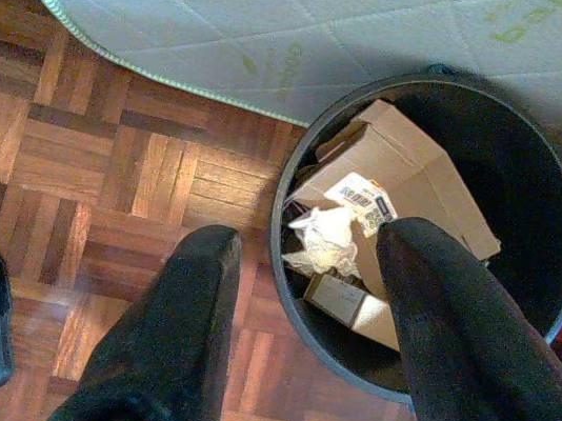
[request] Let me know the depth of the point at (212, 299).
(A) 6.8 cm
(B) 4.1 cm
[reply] A
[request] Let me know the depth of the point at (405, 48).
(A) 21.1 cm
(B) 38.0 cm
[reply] B
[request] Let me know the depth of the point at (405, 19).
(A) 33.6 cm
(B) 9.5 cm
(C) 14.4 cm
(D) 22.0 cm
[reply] A
